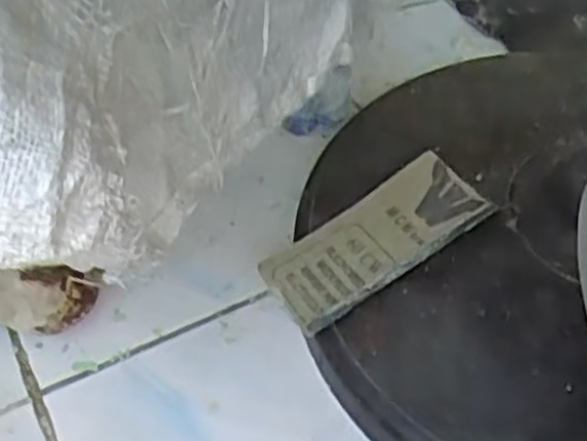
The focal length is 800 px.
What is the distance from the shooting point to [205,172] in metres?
0.457

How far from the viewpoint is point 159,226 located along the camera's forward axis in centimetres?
44.2

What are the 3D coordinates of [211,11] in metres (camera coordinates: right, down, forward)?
(-0.042, -0.106, 0.407)

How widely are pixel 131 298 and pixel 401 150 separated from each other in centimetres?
21.0

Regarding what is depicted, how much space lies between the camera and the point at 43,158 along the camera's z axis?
0.881 ft

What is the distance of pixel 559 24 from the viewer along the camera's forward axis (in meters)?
0.700

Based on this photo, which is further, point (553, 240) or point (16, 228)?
point (553, 240)

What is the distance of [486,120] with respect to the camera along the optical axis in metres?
0.563

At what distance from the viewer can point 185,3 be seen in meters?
0.398

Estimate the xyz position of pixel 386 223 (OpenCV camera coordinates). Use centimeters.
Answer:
(5.8, 0.2, 49.8)

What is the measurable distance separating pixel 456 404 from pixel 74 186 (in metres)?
0.241

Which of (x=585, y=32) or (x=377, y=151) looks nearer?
(x=377, y=151)

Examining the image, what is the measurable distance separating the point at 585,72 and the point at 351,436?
34.7cm

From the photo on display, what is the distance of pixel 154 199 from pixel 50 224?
0.166 m

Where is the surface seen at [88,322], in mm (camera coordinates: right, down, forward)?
(-129, 64, 508)

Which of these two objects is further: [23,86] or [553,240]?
[553,240]

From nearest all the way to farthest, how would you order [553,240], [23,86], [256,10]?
1. [23,86]
2. [256,10]
3. [553,240]

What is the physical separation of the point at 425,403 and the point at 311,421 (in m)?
0.068

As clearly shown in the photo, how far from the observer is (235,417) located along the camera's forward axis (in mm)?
457

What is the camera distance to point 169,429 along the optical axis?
457mm

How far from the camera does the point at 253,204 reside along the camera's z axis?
58.8 centimetres

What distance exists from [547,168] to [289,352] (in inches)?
8.03

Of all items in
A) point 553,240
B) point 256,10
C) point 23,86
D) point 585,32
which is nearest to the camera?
point 23,86
